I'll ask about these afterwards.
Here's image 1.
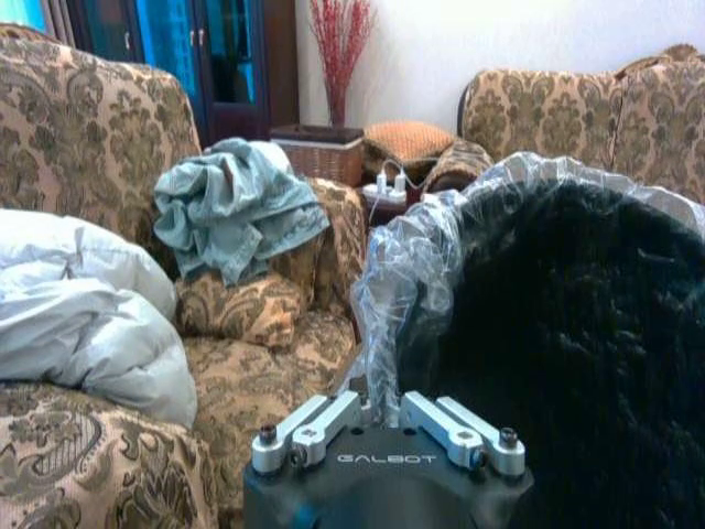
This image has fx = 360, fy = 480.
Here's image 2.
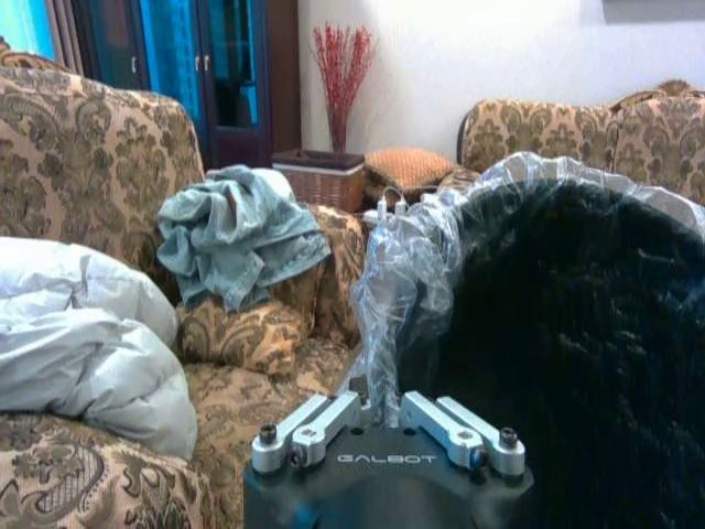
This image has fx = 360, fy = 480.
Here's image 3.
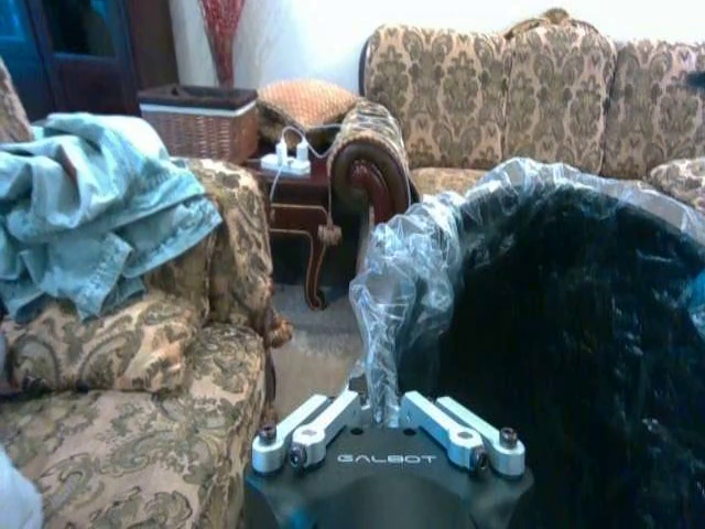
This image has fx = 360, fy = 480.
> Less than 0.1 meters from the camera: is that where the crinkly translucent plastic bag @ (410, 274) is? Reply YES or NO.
NO
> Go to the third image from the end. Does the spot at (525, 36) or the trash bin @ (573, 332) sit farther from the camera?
Between the spot at (525, 36) and the trash bin @ (573, 332), the one lying at greater depth is the spot at (525, 36).
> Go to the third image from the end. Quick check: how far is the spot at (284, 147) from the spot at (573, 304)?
From the spot at (284, 147) to the spot at (573, 304) it is 1.68 meters.
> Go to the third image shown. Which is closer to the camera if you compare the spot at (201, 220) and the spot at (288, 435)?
For the spot at (201, 220) versus the spot at (288, 435), closer to the camera is the spot at (288, 435).
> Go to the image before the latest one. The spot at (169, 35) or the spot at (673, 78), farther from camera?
Between the spot at (169, 35) and the spot at (673, 78), the one lying at greater depth is the spot at (169, 35).
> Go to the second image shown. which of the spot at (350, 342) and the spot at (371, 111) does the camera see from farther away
Of the spot at (350, 342) and the spot at (371, 111), the one with the larger depth is the spot at (371, 111).
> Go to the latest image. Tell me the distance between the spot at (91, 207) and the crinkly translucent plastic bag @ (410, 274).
The distance of the spot at (91, 207) from the crinkly translucent plastic bag @ (410, 274) is about 0.78 meters.
